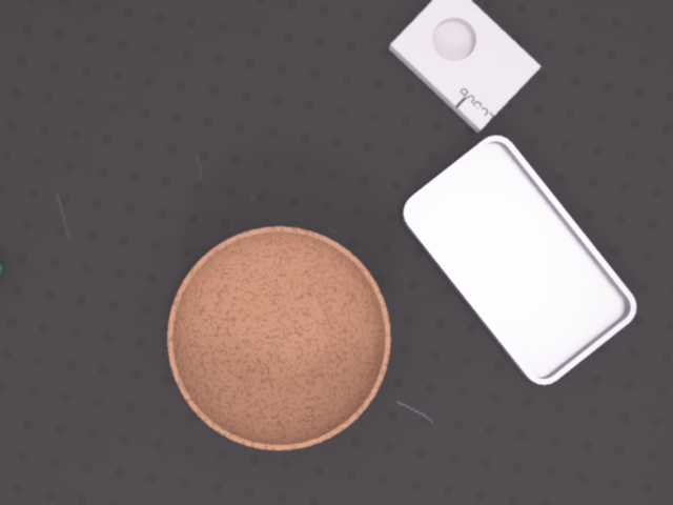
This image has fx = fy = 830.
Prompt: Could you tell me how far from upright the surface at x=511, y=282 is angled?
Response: 90°

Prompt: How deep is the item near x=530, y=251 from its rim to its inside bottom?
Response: 0.8 cm

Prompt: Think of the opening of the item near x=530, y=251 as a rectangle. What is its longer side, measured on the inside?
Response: 10.7 cm

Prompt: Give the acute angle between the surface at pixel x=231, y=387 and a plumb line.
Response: 51°

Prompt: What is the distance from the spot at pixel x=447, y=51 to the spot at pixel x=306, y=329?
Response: 15.4 cm

